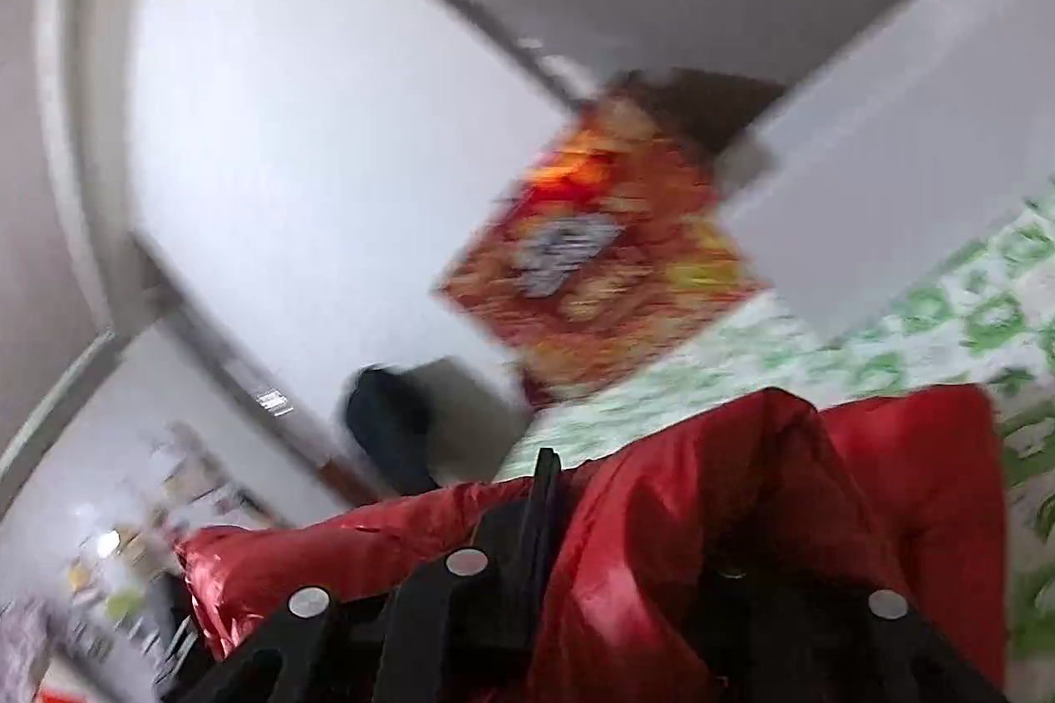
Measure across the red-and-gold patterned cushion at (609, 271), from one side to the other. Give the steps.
Physical size ~ 26.8 cm
Opposite edges: (527, 172), (673, 348)
Size in pixels = sqrt((673 - 527)**2 + (348 - 172)**2) = 229 px
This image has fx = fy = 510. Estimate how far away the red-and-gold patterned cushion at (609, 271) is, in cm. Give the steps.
Distance from the camera = focal length * physical size / size in pixels = 510 * 26.8 / 229 = 59.7 cm
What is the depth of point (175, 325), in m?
2.064
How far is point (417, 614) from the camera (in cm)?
6.1
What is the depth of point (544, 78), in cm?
64.7
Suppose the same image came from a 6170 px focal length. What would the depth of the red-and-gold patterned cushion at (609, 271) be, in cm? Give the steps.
Distance from the camera = focal length * physical size / size in pixels = 6170 * 26.8 / 229 = 722.1 cm
